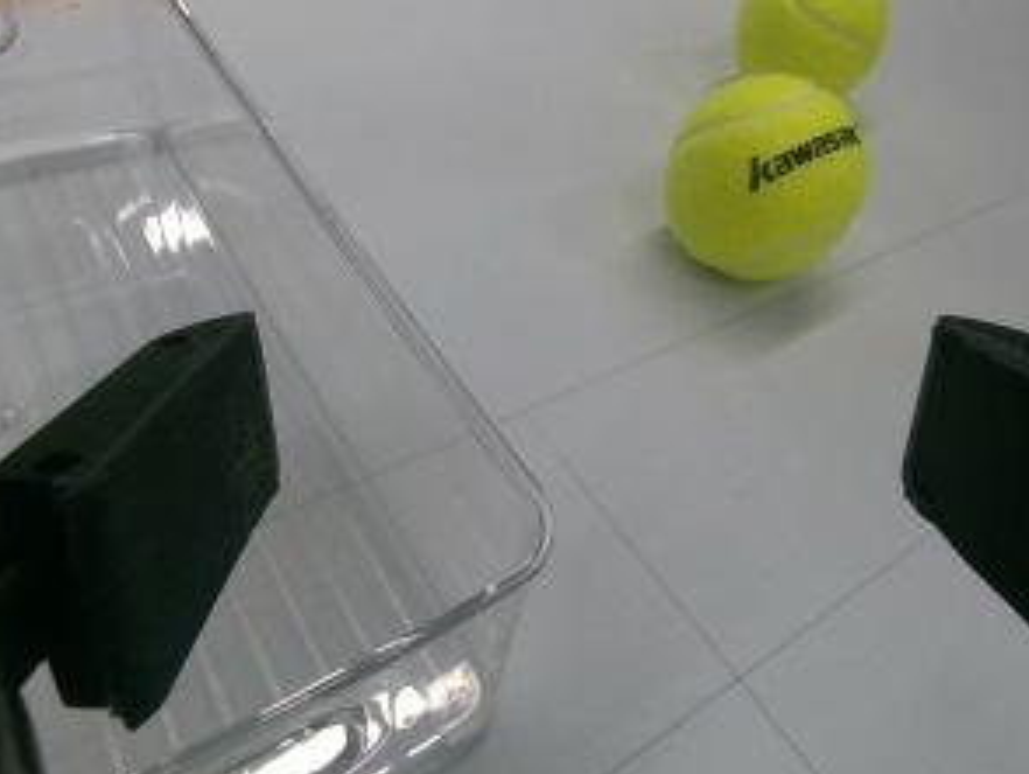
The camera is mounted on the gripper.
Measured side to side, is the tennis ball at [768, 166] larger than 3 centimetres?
Yep

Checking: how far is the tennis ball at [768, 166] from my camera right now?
9.0 inches, roughly.

